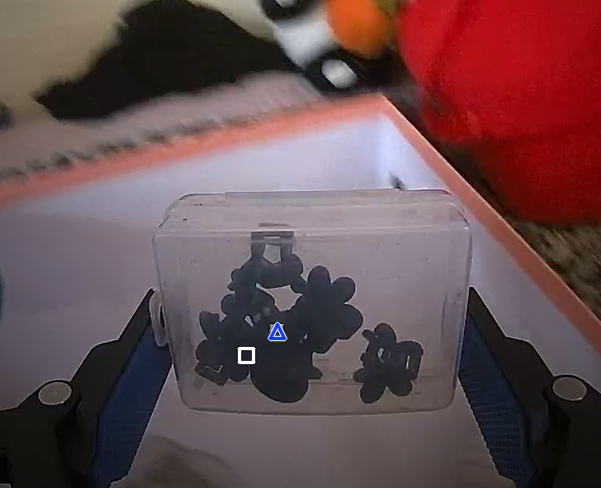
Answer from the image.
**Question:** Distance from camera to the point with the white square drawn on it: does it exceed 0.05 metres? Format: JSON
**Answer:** {"answer": true}

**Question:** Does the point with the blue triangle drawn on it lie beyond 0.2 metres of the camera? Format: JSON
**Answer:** {"answer": false}

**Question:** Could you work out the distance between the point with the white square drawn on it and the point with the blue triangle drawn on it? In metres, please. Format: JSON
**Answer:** {"answer_m": 0.010}

